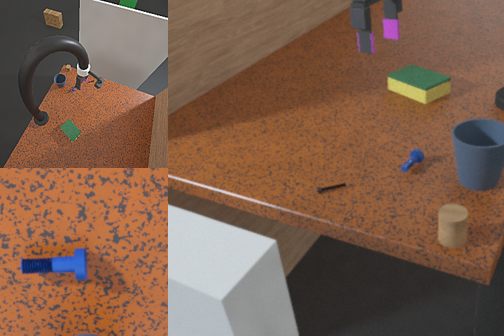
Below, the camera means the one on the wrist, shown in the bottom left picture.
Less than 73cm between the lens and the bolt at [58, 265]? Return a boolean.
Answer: true
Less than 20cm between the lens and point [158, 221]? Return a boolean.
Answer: false
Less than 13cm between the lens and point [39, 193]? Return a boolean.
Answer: false
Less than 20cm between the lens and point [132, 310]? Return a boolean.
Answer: false
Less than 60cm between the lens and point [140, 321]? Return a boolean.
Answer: true
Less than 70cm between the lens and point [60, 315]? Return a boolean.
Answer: true
